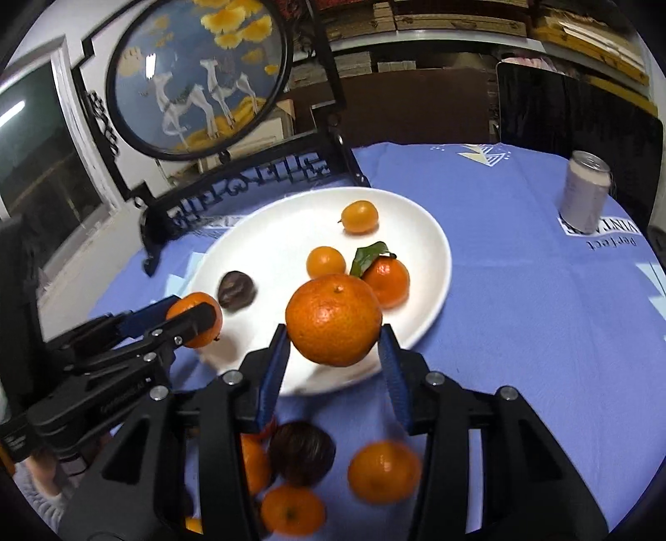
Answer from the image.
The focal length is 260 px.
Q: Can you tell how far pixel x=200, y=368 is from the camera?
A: I'd say 8.0 inches.
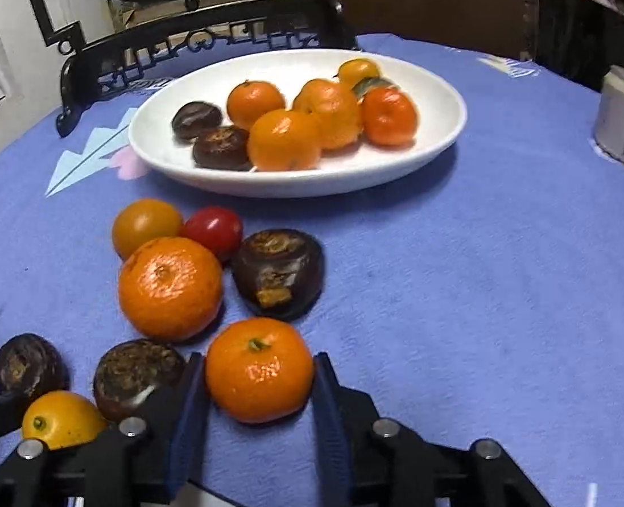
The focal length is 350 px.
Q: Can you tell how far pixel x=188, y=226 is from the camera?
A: I'd say 6.2 inches.
